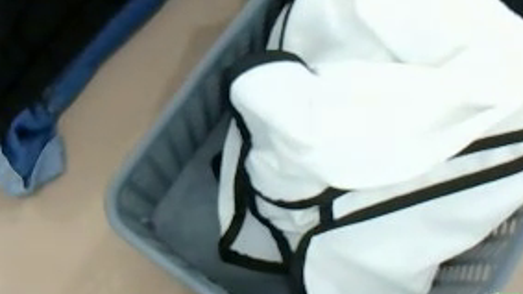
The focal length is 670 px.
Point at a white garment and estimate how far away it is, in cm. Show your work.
Pixel: (401, 91)
Opposite edges: (264, 54), (500, 221)
Span in pixels = sqrt((500 - 264)**2 + (221 - 54)**2) = 289 px
True span ~ 18.1 cm
Distance = focal length * true span / span in pixels = 670 * 18.1 / 289 = 42.0 cm
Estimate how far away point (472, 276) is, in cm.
42.4
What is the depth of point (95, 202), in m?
0.481
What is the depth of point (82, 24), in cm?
44.9
